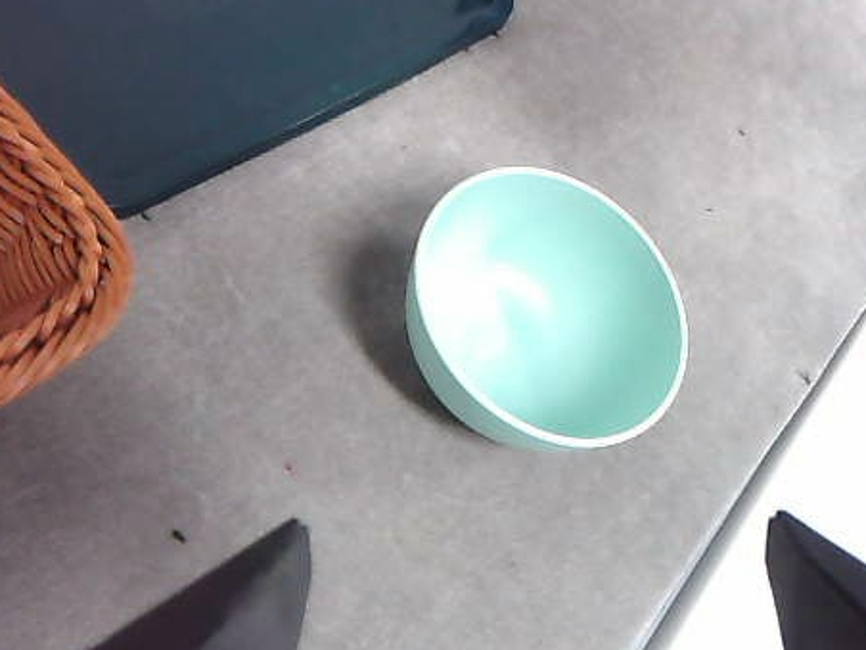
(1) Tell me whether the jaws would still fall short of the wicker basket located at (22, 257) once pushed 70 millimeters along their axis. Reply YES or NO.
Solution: YES
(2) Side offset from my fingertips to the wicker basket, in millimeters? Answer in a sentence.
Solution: I'd say 159 millimeters to the left.
